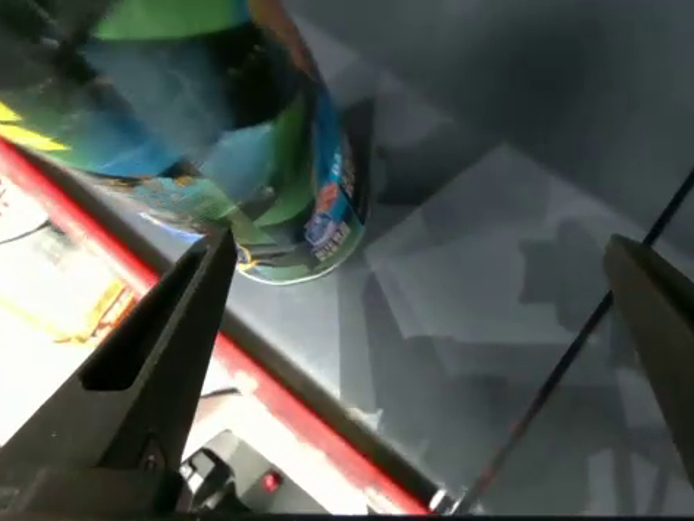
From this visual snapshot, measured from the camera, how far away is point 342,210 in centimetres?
15.6

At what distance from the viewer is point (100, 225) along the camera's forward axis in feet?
0.726

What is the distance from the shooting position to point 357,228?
18.0 centimetres

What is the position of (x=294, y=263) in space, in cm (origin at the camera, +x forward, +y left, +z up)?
(15.7, 1.7, -0.1)

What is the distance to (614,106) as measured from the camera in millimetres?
187

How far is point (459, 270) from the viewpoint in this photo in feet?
0.614

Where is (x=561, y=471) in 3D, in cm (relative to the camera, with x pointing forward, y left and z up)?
(16.3, -7.6, -7.5)

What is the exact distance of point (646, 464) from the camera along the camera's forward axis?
0.520 feet

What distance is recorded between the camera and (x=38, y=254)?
1323 mm

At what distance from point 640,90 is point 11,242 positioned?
1539 mm

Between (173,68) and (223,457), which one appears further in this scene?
(223,457)

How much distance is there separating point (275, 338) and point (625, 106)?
171 mm

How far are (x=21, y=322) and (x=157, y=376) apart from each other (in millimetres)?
1444

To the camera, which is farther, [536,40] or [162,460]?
[536,40]

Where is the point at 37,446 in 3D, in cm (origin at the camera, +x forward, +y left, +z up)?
(6.9, 4.2, -2.5)

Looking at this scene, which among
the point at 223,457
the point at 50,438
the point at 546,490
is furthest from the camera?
the point at 223,457

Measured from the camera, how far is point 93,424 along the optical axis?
0.072 m

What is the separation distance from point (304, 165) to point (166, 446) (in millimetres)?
69

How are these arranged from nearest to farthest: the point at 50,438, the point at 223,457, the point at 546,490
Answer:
the point at 50,438 < the point at 546,490 < the point at 223,457

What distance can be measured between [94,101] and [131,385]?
4.6 centimetres

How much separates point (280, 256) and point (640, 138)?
5.87 inches

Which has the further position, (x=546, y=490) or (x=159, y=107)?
(x=546, y=490)

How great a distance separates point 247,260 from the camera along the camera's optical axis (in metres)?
0.150
